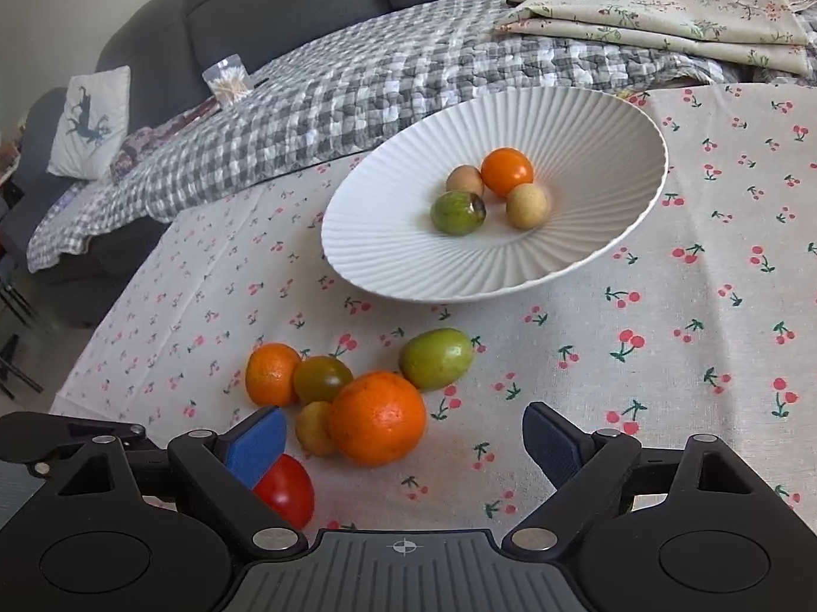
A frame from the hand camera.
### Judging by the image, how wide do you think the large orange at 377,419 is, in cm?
Close to 4.3 cm.

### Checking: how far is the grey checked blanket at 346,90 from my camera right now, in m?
0.430 m, roughly.

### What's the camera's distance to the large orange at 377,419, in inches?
The camera is 6.8 in from the large orange at 377,419.

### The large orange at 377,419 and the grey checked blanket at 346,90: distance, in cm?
Around 37.9 cm.

